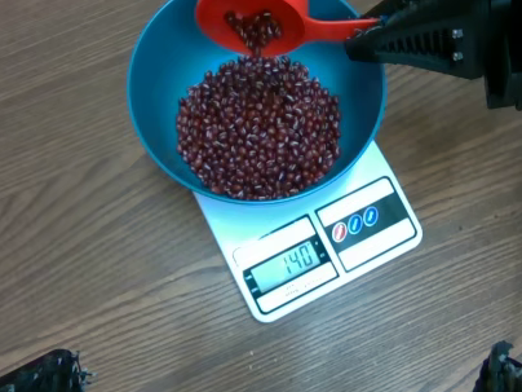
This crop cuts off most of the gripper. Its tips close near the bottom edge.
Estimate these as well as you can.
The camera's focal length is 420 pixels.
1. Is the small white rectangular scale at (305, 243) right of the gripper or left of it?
right
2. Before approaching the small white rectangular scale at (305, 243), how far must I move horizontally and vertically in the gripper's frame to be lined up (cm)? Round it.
2 centimetres right, 9 centimetres down
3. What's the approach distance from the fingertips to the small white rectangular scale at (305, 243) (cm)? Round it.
22 centimetres
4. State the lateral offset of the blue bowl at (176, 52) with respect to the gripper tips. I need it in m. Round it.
0.08 metres left
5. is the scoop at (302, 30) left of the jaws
no
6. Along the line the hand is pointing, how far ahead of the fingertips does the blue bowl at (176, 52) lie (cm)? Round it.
26 centimetres
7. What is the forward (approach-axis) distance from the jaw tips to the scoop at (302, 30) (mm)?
195 millimetres
